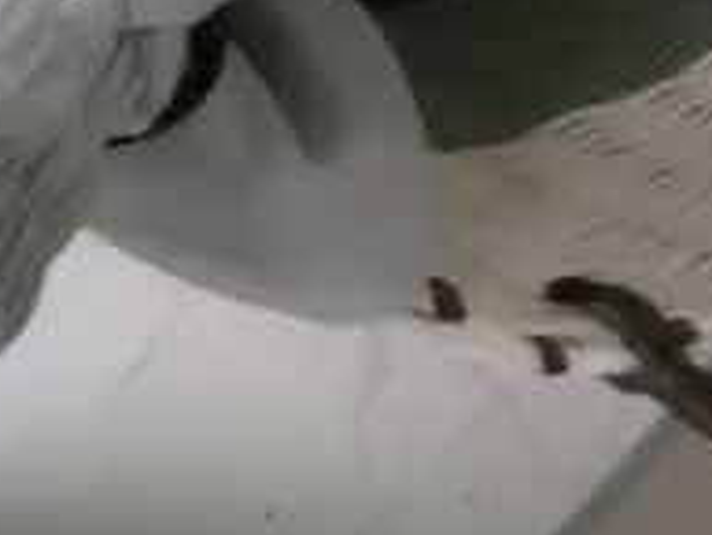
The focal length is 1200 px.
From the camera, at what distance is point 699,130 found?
38.2 cm

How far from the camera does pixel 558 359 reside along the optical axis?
25.5cm

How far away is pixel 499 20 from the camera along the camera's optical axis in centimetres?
50.3

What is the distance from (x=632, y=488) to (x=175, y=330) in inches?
16.52

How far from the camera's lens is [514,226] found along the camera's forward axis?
317 millimetres

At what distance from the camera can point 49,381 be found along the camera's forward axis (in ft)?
2.36

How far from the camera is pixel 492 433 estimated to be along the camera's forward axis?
2.993 feet

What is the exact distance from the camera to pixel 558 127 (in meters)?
0.40

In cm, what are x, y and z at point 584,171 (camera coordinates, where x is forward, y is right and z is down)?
(36.4, 6.9, -3.0)

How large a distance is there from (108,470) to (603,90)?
0.46 m

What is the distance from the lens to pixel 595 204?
337 millimetres

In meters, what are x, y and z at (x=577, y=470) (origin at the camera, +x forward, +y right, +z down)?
(0.972, 0.174, 0.157)

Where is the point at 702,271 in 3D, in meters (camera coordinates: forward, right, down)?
(0.291, 0.083, 0.000)

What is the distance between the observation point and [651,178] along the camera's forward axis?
354mm
